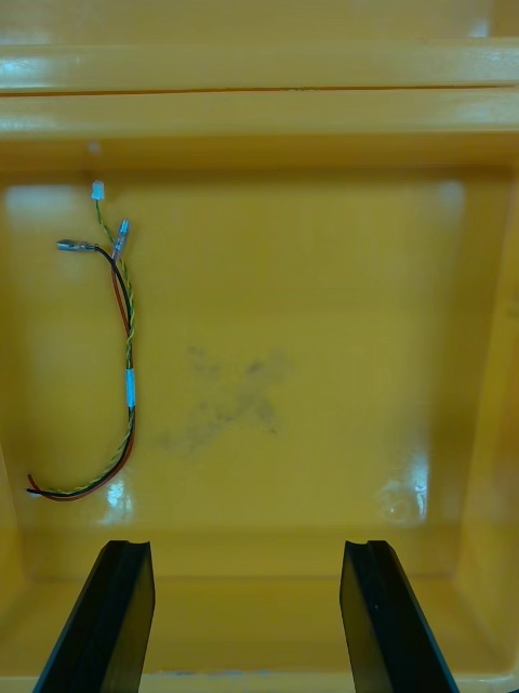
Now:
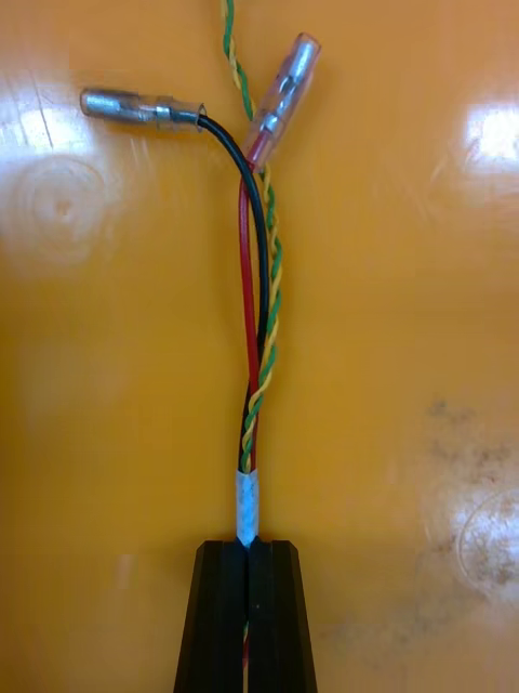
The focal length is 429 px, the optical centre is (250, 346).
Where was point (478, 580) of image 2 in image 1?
[218, 420]
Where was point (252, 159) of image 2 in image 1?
[114, 258]
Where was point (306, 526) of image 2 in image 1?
[147, 397]
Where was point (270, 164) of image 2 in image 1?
[122, 262]
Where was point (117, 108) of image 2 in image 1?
[68, 247]
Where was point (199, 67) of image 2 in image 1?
[96, 230]
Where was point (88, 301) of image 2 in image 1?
[59, 309]
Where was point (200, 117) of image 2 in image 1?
[95, 247]
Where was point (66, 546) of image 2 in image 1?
[53, 406]
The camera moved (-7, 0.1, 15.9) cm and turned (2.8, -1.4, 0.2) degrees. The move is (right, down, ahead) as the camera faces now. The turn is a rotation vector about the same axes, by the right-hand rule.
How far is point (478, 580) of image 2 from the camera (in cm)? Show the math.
Match in image 1: (218, 420)
Lens distortion: small
Without the rotation = (218, 420) rotated by (-2.8, 1.4, -0.2) degrees = (229, 442)
Parallax in x = 229 - 478 = -249 px
Pixels from centre = 229 - 250 = -21 px
Depth = (focal length * move right - pixels from centre * move ahead) / parallax = (429 * (-7) - (-21) * 15.9) / (-249) = (-3003 - (-333.9)) / (-249) = -2669.1 / (-249) = 10.7 cm
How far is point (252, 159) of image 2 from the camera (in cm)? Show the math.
Match in image 1: (114, 258)
Lens distortion: small
Without the rotation = (114, 258) rotated by (-2.8, 1.4, -0.2) degrees = (126, 281)
Parallax in x = 126 - 252 = -126 px
Pixels from centre = 126 - 250 = -124 px
Depth = (focal length * move right - pixels from centre * move ahead) / parallax = (429 * (-7) - (-124) * 15.9) / (-126) = (-3003 - (-1971.6)) / (-126) = -1031.4 / (-126) = 8.2 cm
